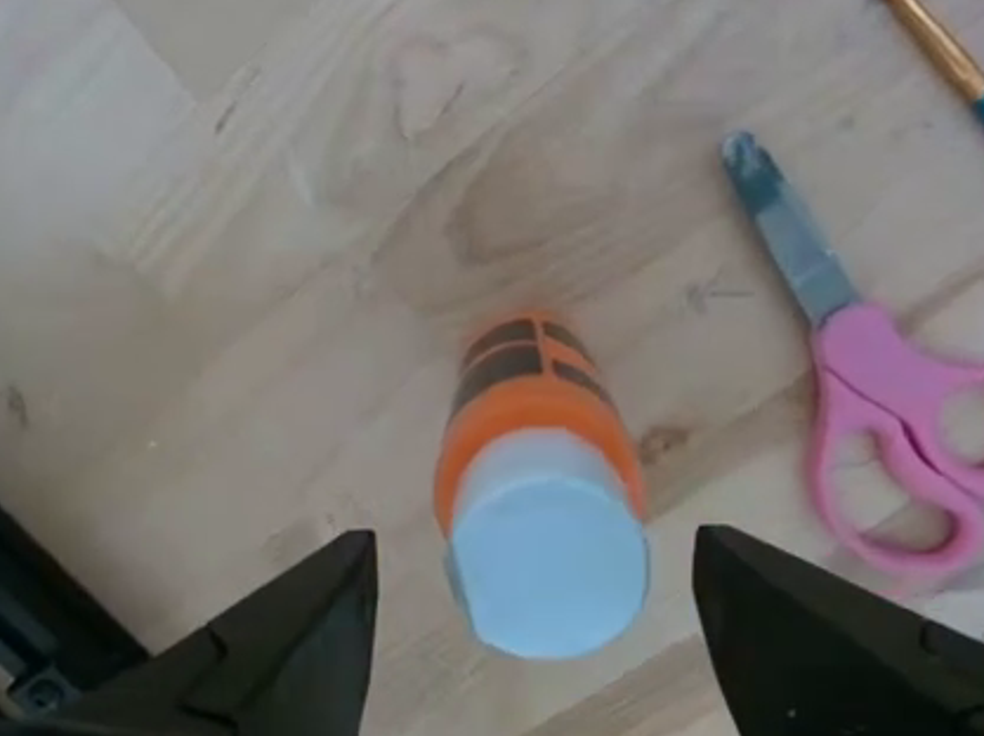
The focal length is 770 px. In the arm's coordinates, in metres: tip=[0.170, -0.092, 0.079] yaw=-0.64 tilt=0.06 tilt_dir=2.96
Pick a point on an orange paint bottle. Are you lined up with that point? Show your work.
Orange paint bottle: pixel (539, 496)
Where the gripper would land: (530, 551)
Gap right in the image ≈ 0.001 m
Gap up in the image ≈ 0.011 m
Image right, in the arm's axes = (cos(yaw), sin(yaw)) = (cos(-0.64), sin(-0.64)) = (0.802, -0.597)
Image up, in the arm's axes = (-sin(yaw), cos(yaw)) = (0.597, 0.802)
Move = gap right × image right + gap up × image up = 0.001 × (0.802, -0.597) + 0.011 × (0.597, 0.802) = (0.007, 0.008) m
New position = tip + move = (0.170, -0.092) + (0.007, 0.008) = (0.177, -0.084) m
Distance to move = √(0.007² + 0.008²) = 0.011 m
Lined up (within 0.02 m)? 0.011 < 0.02, so yes
